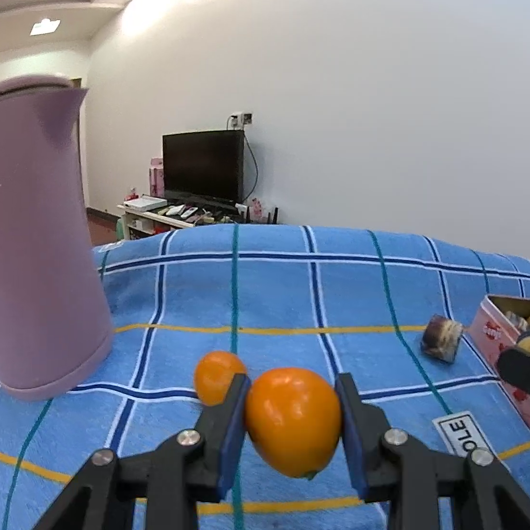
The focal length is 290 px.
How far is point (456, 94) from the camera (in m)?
0.86
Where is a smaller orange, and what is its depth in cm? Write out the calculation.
Location: (217, 376)
Edges: (197, 397), (234, 353)
Size in the image = sqrt((234 - 197)^2 + (397 - 353)^2) = 57 px
Physical size ≈ 3.7 cm
Distance = focal length * physical size / size in the image = 290 * 3.7 / 57 = 18.8 cm
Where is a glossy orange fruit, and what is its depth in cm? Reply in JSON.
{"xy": [292, 422], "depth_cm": 8.8}
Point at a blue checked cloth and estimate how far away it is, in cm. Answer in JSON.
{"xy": [281, 288], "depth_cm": 28.2}
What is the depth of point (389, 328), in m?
0.28
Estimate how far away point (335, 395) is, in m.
0.10
